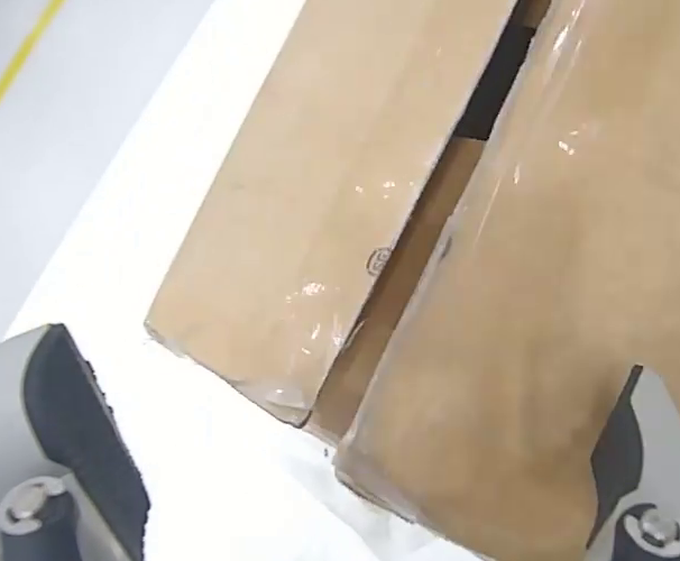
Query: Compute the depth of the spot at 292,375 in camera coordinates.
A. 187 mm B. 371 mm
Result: A
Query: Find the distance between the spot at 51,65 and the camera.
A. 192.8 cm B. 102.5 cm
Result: A
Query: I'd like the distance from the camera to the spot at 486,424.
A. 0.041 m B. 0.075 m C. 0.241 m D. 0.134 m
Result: D
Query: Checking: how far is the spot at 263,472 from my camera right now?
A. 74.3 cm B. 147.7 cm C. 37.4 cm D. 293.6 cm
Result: C
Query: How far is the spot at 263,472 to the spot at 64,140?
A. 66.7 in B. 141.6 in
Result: A
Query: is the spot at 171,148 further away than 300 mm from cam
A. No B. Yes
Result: B
